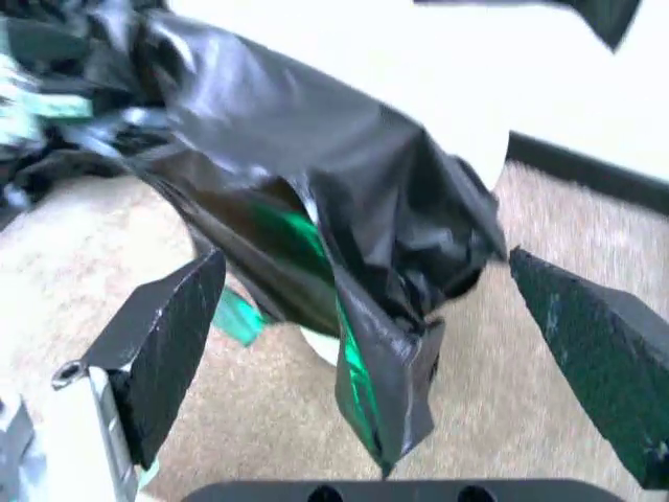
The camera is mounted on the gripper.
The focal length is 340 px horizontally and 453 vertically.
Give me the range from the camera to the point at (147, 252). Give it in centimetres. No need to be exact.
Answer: About 59 cm.
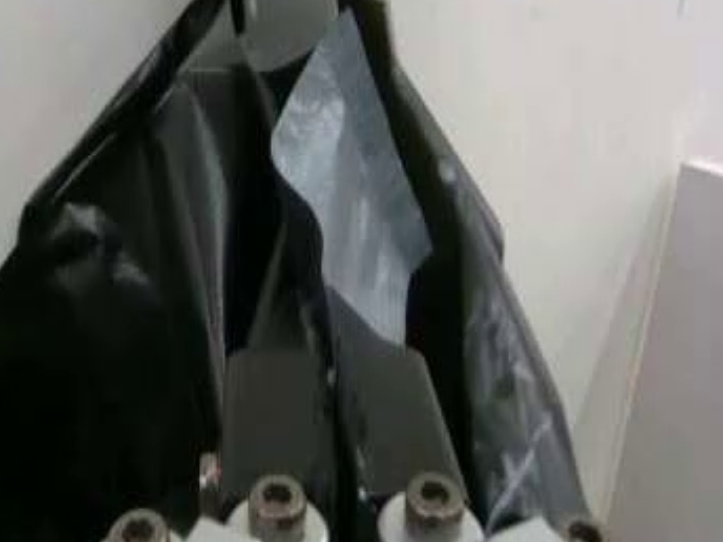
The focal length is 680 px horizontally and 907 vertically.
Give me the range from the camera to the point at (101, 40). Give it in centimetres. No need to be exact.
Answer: About 33 cm.
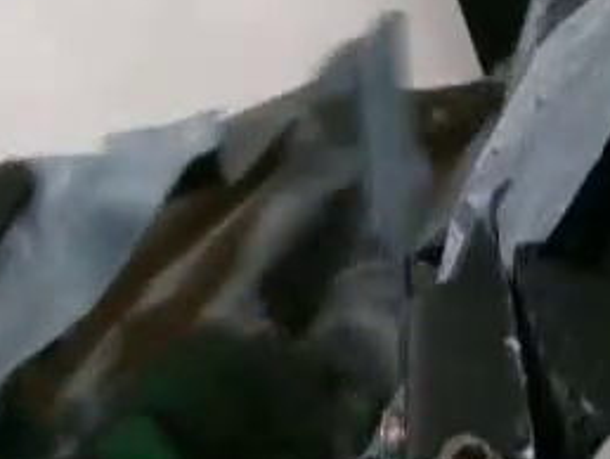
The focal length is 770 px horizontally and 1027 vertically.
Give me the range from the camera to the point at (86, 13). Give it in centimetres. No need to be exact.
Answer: About 60 cm.
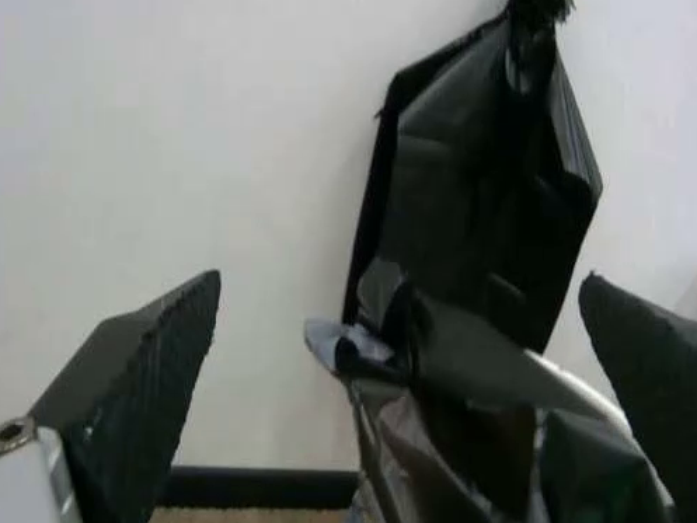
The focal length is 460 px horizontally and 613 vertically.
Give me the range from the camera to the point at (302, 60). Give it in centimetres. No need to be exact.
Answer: About 50 cm.
